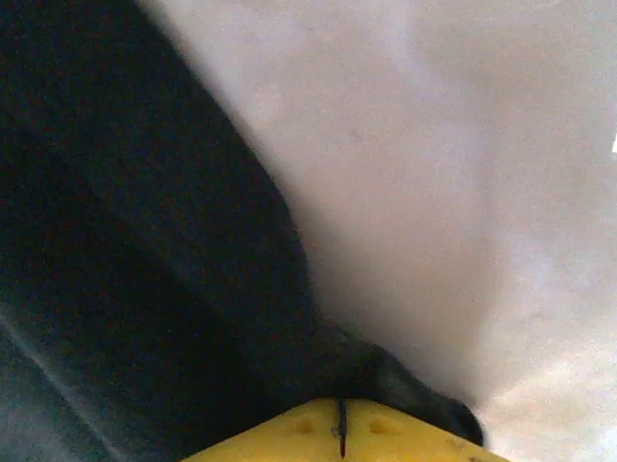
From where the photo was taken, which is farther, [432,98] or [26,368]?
[26,368]

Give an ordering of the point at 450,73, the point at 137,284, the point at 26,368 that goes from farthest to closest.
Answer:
the point at 26,368
the point at 137,284
the point at 450,73

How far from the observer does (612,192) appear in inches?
2.62

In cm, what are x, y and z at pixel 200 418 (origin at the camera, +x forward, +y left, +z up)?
(9.5, 1.9, -3.3)

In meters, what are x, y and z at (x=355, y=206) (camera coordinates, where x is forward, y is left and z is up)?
(0.076, -0.007, 0.004)

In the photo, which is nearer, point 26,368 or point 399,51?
point 399,51

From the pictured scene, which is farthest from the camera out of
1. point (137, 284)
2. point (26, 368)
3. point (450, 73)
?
point (26, 368)

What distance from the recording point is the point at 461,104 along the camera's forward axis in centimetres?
6.5

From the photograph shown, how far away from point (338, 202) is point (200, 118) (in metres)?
0.02

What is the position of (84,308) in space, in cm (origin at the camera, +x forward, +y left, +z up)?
(8.8, 3.6, -1.3)

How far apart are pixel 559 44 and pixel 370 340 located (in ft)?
0.17

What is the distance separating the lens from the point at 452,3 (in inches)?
2.33

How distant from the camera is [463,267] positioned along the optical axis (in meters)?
0.08

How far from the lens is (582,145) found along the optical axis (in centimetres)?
6.4

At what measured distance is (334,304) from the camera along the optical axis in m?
0.09

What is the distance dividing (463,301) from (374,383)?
2.1 cm

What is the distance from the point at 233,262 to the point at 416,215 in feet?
0.09

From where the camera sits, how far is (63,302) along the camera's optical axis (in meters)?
0.09

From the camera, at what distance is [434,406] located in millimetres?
90

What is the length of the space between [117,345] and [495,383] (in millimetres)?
64

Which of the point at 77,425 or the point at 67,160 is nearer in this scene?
the point at 67,160

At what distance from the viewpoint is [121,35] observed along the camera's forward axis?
69 millimetres
